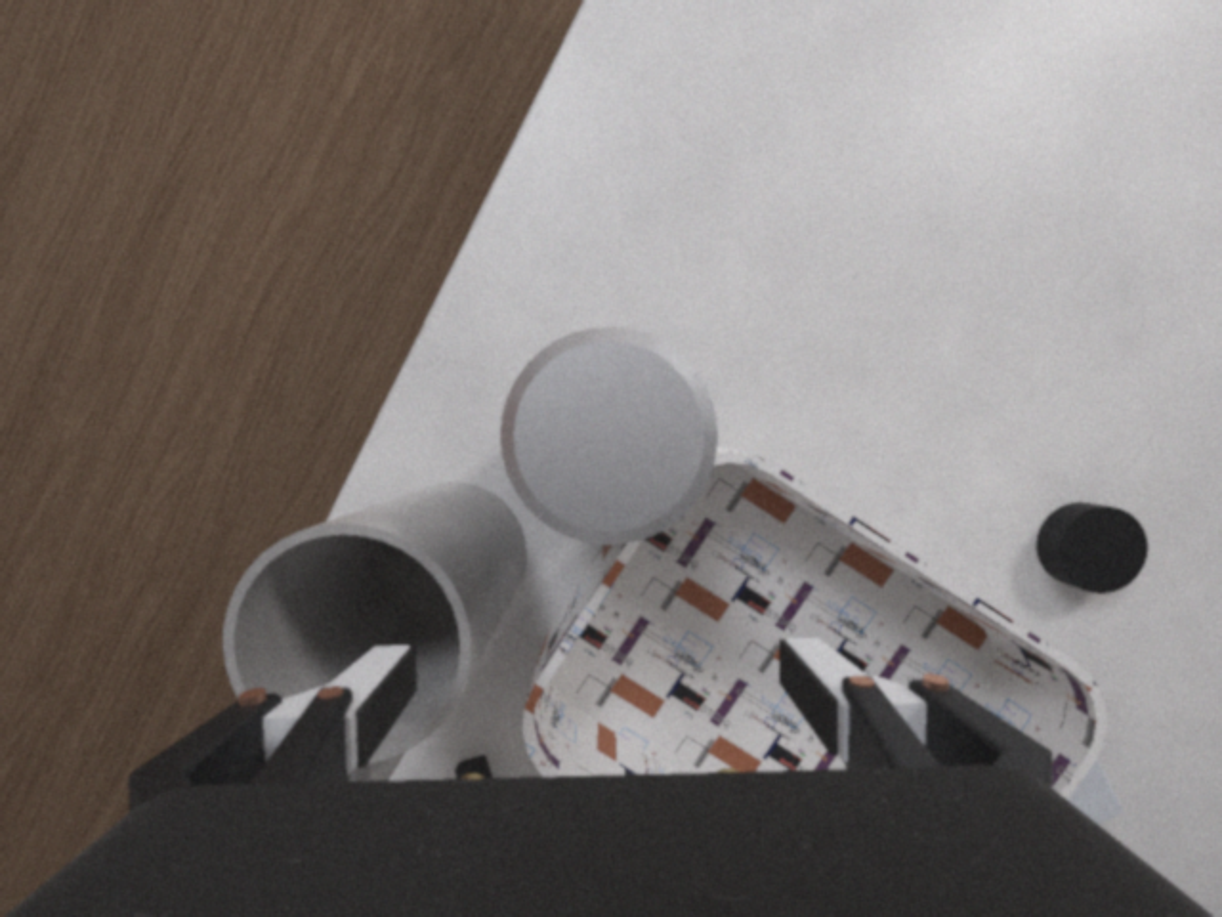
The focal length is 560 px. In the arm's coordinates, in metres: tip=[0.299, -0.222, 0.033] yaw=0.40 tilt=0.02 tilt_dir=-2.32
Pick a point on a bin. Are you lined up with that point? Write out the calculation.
Bin: pixel (724, 621)
Spot straight below the gripper: (601, 586)
Offset right in the image: about 0.059 m
Offset up in the image: about -0.035 m
Image right, in the arm's axes = (cos(yaw), sin(yaw)) = (cos(0.40), sin(0.40)) = (0.921, 0.389)
Image up, in the arm's axes = (-sin(yaw), cos(yaw)) = (-0.389, 0.921)
Move = offset right * image right + offset up * image up = 0.059 * (0.921, 0.389) + (-0.035) * (-0.389, 0.921) = (0.068, -0.009) m
New position = tip + move = (0.299, -0.222) + (0.068, -0.009) = (0.367, -0.231) m
Length of the move = sqrt(0.068^2 + (-0.009)^2) = 0.069 m
Lined up (within 0.02 m)? 0.069 >= 0.02, so no
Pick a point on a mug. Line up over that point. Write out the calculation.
Mug: pixel (380, 602)
Spot straight below the gripper: (601, 586)
Offset right in the image: about -0.099 m
Offset up in the image: about -0.018 m
Image right, in the arm's axes = (cos(yaw), sin(yaw)) = (cos(0.40), sin(0.40)) = (0.921, 0.389)
Image up, in the arm's axes = (-sin(yaw), cos(yaw)) = (-0.389, 0.921)
Move = offset right * image right + offset up * image up = -0.099 * (0.921, 0.389) + (-0.018) * (-0.389, 0.921) = (-0.084, -0.055) m
New position = tip + move = (0.299, -0.222) + (-0.084, -0.055) = (0.215, -0.277) m
Length of the move = sqrt((-0.084)^2 + (-0.055)^2) = 0.100 m
Already lined up (within 0.02 m)? 0.100 >= 0.02, so no
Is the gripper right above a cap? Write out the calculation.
Cap: pixel (1093, 547)
Spot straight below the gripper: (601, 586)
Offset right in the image: about 0.225 m
Offset up in the image: about 0.004 m
Image right, in the arm's axes = (cos(yaw), sin(yaw)) = (cos(0.40), sin(0.40)) = (0.921, 0.389)
Image up, in the arm's axes = (-sin(yaw), cos(yaw)) = (-0.389, 0.921)
Move = offset right * image right + offset up * image up = 0.225 * (0.921, 0.389) + 0.004 * (-0.389, 0.921) = (0.206, 0.091) m
New position = tip + move = (0.299, -0.222) + (0.206, 0.091) = (0.505, -0.131) m
Length of the move = sqrt(0.206^2 + 0.091^2) = 0.225 m
Lined up (within 0.02 m)? 0.225 >= 0.02, so no
